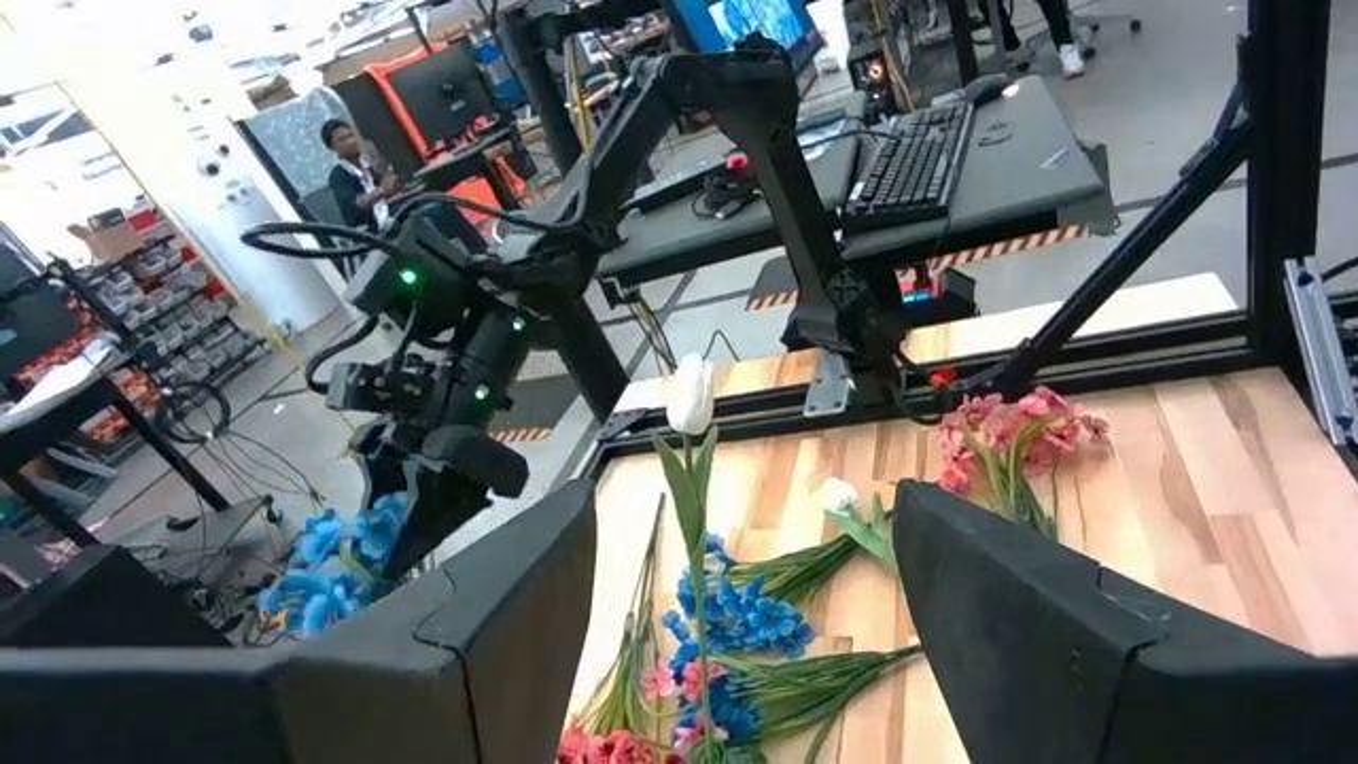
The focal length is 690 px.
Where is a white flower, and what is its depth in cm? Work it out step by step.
Location: (690, 383)
Edges: (687, 434), (694, 353)
Size in the image = sqrt((694 - 687)^2 + (434 - 353)^2) = 81 px
True size ≈ 4.7 cm
Depth = focal length * true size / size in the image = 690 * 4.7 / 81 = 40.0 cm
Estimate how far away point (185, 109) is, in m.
4.78
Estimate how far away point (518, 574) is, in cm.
7.3
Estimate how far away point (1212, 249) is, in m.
2.01
